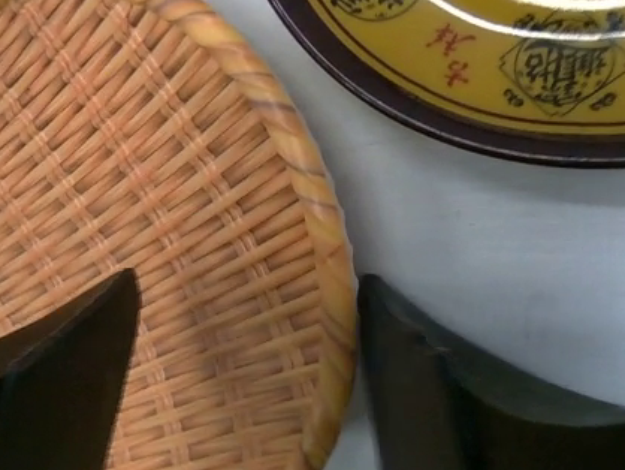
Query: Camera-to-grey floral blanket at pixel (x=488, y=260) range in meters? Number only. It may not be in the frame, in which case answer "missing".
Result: missing
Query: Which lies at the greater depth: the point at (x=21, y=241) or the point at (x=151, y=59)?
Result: point at (x=21, y=241)
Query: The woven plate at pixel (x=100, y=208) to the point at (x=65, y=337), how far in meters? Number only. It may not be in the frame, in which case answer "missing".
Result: 0.084
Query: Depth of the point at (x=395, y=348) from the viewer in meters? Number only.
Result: 0.117
